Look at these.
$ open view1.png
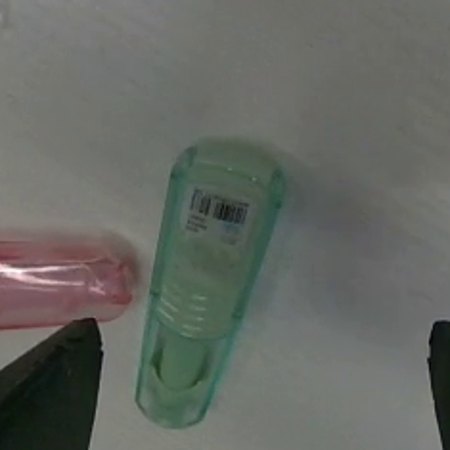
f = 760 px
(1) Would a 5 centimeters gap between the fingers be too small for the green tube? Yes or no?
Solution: no
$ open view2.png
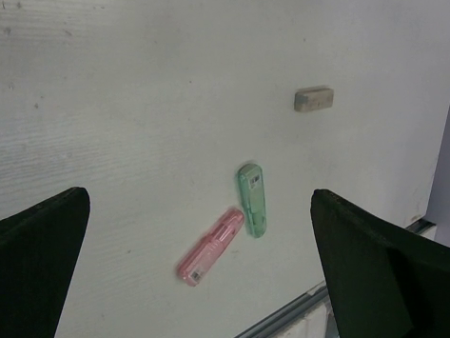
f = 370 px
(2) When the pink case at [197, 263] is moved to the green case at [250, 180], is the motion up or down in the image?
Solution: up
